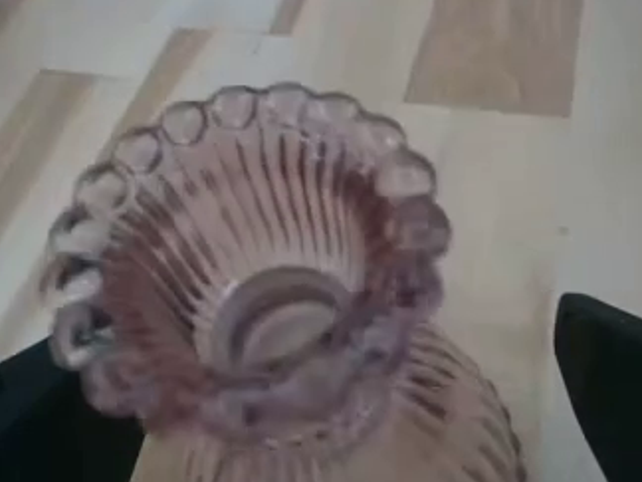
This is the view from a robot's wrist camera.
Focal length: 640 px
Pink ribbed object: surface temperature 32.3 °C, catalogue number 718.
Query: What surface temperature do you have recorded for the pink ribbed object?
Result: 32.3 °C
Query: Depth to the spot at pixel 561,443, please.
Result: Roughly 128mm
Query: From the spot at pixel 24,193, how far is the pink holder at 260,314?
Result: Roughly 133mm
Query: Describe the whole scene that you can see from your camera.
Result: A pinkish-purple, translucent glass-like object with ribbed sides and a beaded, scalloped rim stands on a light wooden surface. The surface is made of wood strips in paler and darker tones. Dark gripper fingers show at the left and right edges of the view.
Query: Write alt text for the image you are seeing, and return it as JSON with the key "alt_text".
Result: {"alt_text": "Translucent pink ribbed glass-like object with a beaded rim on a light wood surface, seen between dark gripper fingers"}
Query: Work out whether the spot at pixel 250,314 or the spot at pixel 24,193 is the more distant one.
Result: The spot at pixel 24,193
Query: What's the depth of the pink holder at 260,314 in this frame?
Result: Roughly 83mm
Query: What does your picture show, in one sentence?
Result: It shows a translucent pinkish ribbed object with a bumpy, flared rim on a pale wooden surface, between two dark gripper fingers.
